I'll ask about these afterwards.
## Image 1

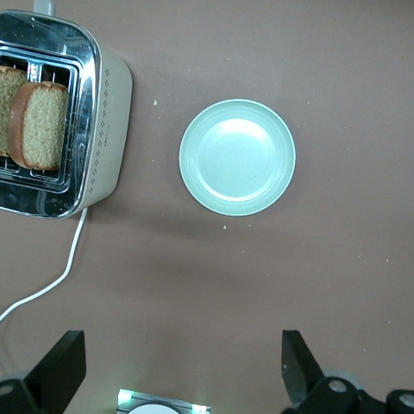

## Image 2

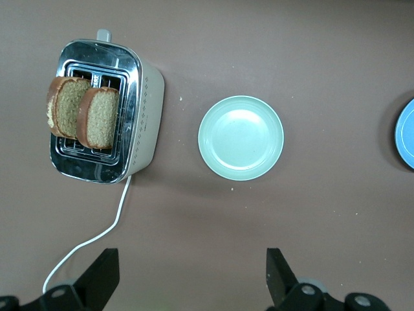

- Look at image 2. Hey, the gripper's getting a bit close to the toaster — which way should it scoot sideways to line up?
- Left
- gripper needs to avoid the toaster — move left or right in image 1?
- Right
